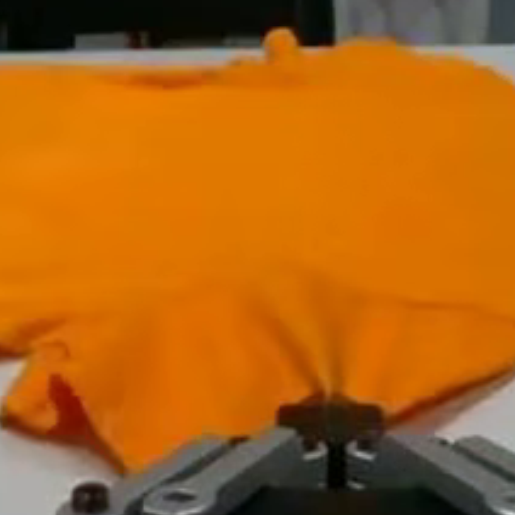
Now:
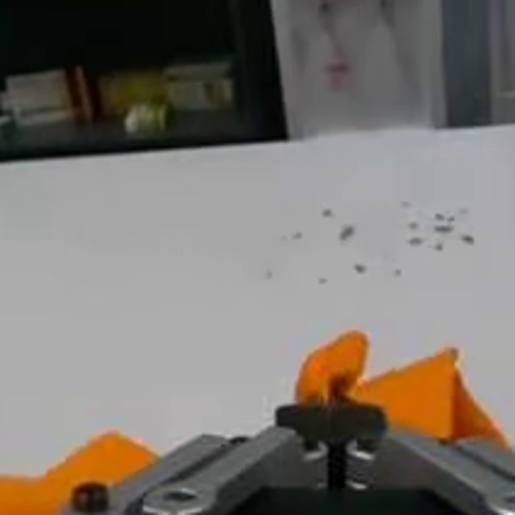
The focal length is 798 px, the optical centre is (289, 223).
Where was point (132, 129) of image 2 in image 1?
hidden
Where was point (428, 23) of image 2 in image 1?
[476, 9]
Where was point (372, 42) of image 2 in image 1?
[423, 23]
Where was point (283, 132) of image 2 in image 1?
hidden
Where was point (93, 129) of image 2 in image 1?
hidden
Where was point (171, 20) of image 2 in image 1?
out of view
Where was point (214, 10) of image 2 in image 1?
out of view
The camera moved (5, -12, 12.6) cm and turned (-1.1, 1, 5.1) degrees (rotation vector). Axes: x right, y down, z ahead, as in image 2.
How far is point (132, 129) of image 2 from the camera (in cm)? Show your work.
Same point in image 1: hidden, so can't triangulate
Depth by eye ≈ 166.2 cm
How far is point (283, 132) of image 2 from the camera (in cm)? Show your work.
Same point in image 1: hidden, so can't triangulate
Depth by eye ≈ 169.8 cm
